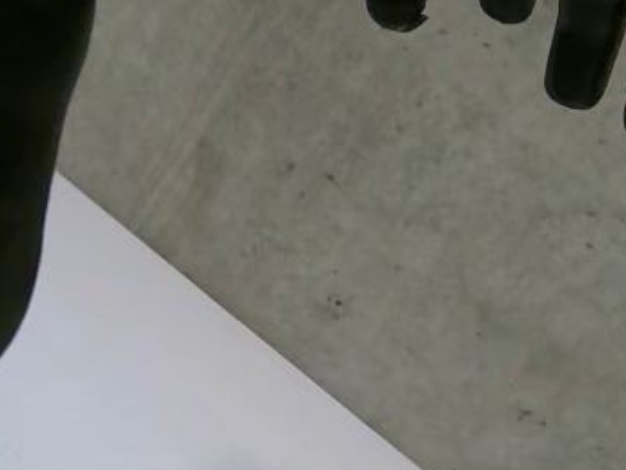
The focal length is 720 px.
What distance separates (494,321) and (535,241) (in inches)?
3.21

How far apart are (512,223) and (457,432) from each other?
0.203m

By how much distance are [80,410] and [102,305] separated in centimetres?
14.0

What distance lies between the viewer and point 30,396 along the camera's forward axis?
1.422 ft

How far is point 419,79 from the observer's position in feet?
2.099

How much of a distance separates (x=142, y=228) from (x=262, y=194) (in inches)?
5.28

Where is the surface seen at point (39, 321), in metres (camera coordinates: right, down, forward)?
(-0.187, 0.060, 0.503)

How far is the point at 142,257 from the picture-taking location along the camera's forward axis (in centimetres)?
70.4

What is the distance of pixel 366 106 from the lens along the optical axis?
0.657 metres

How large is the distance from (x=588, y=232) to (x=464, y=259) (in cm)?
11.0

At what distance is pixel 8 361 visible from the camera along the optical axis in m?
0.449

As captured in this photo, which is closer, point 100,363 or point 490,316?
point 100,363

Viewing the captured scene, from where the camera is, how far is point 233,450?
51.2 centimetres

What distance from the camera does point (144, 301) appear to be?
2.053 ft

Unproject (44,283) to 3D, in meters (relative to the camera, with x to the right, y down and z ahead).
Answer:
(-0.201, 0.037, 0.553)

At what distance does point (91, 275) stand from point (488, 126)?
0.361 m

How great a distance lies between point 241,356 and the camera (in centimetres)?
64.5

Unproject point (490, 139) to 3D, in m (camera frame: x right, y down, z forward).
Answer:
(0.156, -0.083, 0.626)

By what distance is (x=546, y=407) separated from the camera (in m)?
0.631
